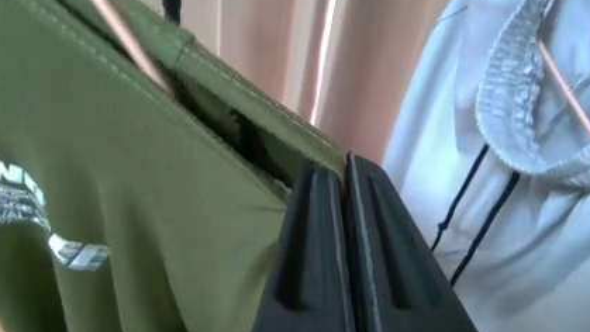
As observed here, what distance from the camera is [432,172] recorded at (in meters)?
0.534

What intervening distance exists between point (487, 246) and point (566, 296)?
122 mm

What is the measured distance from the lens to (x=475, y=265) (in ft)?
1.266

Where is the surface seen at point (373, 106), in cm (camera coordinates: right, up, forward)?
(12.9, 9.6, 75.2)

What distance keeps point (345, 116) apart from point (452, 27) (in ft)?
0.928

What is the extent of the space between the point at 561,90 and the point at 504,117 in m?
0.048

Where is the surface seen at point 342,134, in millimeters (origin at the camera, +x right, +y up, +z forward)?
(84, 53, 802)

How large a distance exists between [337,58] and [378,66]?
0.208 feet

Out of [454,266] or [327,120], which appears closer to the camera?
[454,266]

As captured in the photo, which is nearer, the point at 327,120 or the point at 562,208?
the point at 562,208

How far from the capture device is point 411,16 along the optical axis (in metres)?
0.639

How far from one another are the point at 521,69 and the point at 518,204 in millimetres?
105

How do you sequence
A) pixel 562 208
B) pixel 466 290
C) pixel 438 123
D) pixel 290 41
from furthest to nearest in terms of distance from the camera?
pixel 290 41
pixel 438 123
pixel 466 290
pixel 562 208

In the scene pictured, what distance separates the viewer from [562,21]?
37.3cm

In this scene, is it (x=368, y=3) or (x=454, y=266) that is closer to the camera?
(x=454, y=266)

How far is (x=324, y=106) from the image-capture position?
777 millimetres

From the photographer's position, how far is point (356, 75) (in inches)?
28.43

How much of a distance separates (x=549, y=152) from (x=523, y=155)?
0.032m

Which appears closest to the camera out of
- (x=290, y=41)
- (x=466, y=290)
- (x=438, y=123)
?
(x=466, y=290)

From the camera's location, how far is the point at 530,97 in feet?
1.135

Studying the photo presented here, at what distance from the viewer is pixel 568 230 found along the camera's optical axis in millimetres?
265

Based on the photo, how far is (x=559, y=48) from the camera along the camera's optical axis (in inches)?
14.51

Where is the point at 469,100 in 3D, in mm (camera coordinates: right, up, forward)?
(175, 65, 459)
